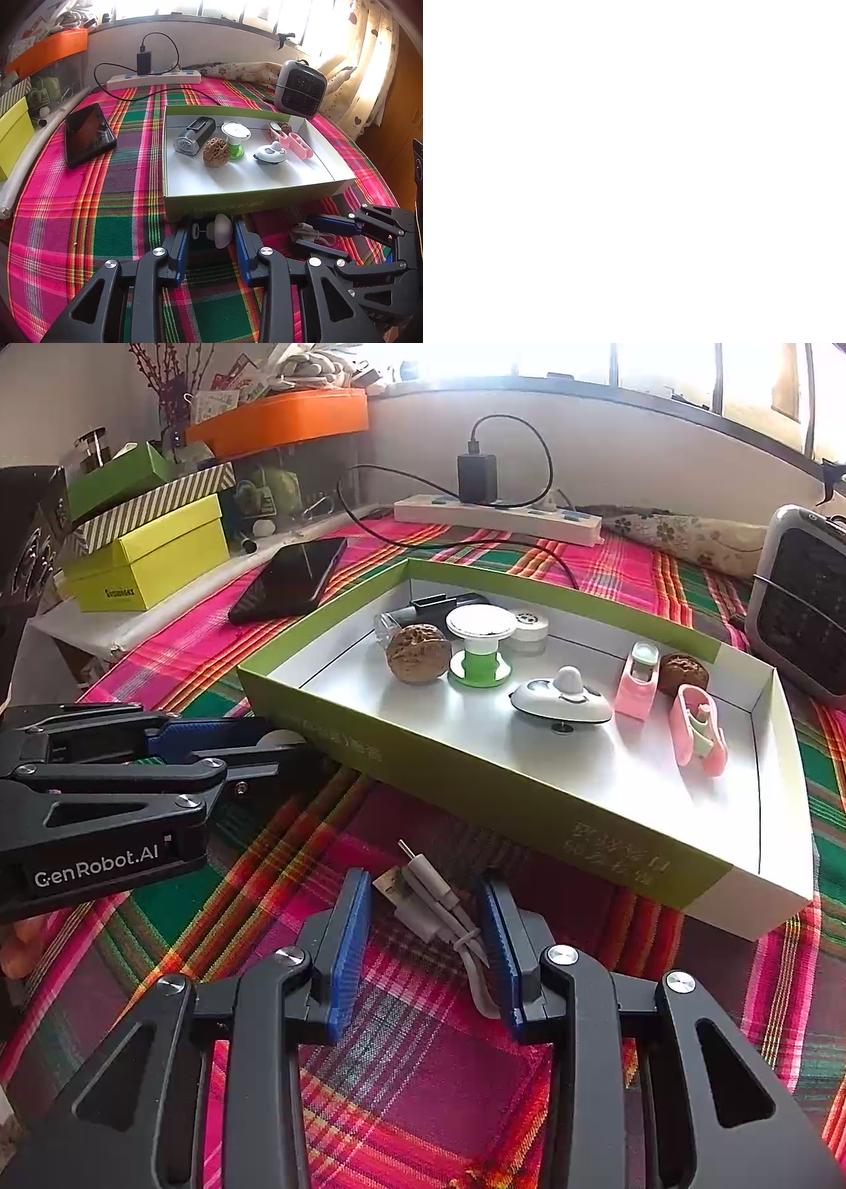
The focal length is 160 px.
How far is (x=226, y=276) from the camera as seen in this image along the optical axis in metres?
0.107

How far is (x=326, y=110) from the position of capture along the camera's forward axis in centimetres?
62.1

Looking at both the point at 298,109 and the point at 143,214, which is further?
the point at 298,109

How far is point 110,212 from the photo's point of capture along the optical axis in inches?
4.94

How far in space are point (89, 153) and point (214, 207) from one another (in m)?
0.165

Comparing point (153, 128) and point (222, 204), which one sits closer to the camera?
point (222, 204)

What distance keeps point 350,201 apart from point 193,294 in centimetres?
24.8

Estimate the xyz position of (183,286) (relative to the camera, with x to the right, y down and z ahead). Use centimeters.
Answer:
(-2.1, 7.8, 9.9)

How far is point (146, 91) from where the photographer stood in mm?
322

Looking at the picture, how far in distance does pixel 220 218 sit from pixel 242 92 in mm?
386

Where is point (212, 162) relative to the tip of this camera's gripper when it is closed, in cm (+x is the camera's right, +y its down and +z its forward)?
(0.2, -5.1, 3.2)

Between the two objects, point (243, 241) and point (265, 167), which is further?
point (265, 167)

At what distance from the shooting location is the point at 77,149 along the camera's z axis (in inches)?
6.15

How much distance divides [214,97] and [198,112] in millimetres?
147

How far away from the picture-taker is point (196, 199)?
0.107 meters

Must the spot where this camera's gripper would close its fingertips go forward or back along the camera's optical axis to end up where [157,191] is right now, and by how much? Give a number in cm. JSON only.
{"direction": "forward", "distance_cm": 1.9}

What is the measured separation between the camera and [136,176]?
0.157 m

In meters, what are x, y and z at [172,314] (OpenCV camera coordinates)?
(-0.027, 0.095, 0.082)

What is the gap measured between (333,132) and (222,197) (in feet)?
1.437

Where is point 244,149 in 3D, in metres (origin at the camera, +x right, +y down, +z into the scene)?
(0.043, -0.039, 0.208)

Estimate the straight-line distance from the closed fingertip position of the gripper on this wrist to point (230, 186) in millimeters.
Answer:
47

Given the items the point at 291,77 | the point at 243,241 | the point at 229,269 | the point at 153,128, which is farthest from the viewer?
the point at 291,77

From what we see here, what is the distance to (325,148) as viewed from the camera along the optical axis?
0.213 metres

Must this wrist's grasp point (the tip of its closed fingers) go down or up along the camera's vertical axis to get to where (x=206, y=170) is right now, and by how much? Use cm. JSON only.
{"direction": "up", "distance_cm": 4.4}

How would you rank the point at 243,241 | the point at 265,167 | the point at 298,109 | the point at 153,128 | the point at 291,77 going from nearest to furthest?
the point at 243,241 < the point at 265,167 < the point at 153,128 < the point at 291,77 < the point at 298,109

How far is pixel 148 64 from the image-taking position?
32.3cm
